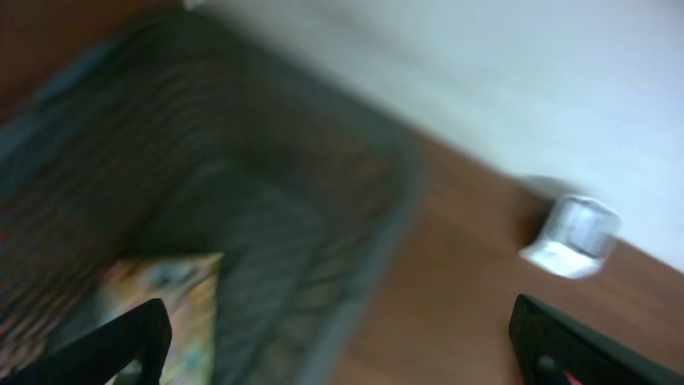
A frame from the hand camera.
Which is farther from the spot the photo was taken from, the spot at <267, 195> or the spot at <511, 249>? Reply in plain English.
The spot at <511, 249> is deeper.
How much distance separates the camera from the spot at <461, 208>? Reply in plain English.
Somewhere near 0.640 meters.
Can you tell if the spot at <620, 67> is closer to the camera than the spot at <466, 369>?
Yes
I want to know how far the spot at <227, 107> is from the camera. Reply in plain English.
0.453 meters or so.
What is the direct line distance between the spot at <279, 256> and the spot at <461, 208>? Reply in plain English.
About 0.344 meters.
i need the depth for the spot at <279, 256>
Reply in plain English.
The spot at <279, 256> sits about 0.508 meters away.
